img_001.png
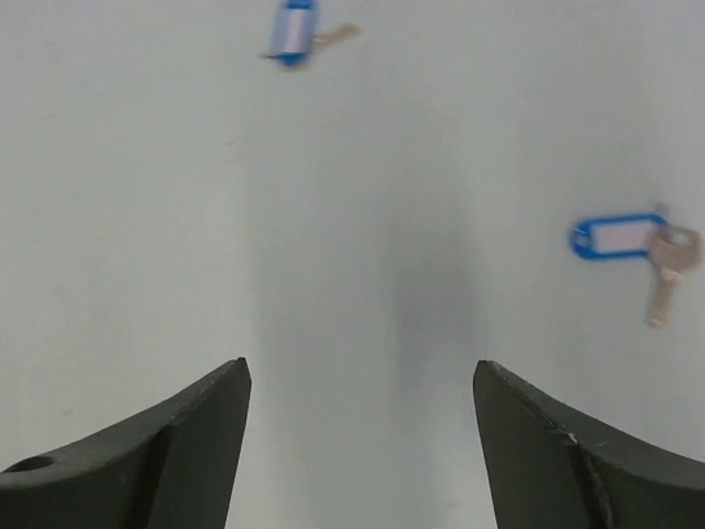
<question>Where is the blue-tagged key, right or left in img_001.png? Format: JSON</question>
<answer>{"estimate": "right"}</answer>
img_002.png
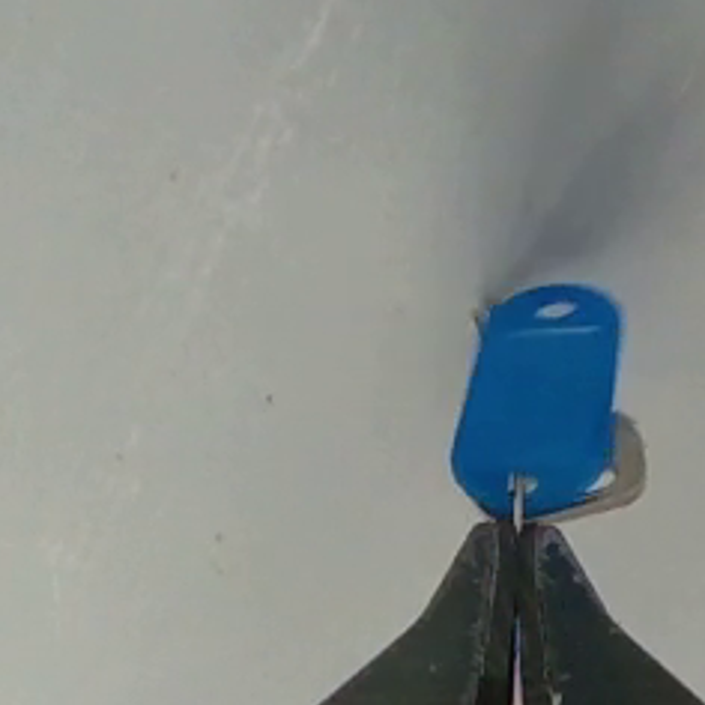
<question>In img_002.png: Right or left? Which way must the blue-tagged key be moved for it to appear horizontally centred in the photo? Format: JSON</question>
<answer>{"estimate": "left"}</answer>
